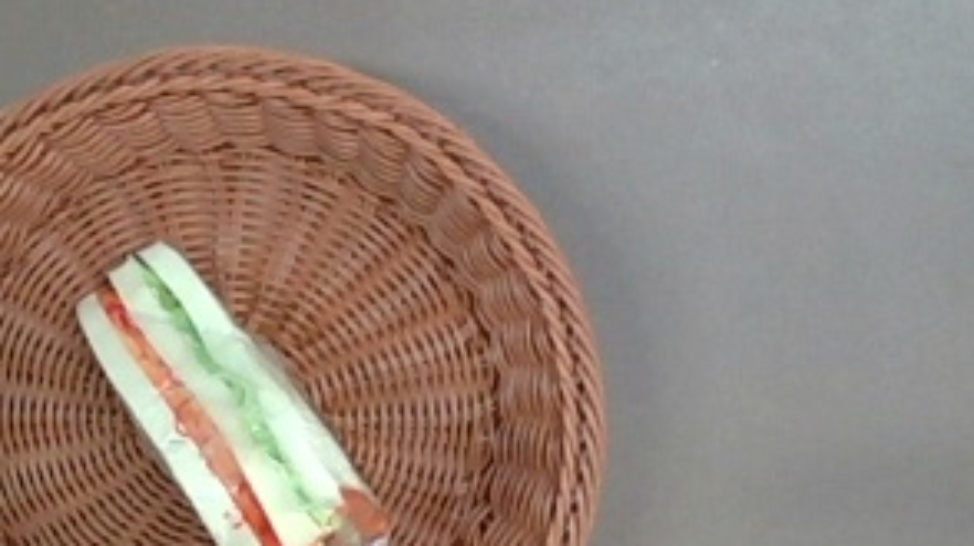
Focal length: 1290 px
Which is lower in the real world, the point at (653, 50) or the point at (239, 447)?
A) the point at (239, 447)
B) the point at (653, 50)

B)

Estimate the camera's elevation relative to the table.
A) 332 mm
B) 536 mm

B)

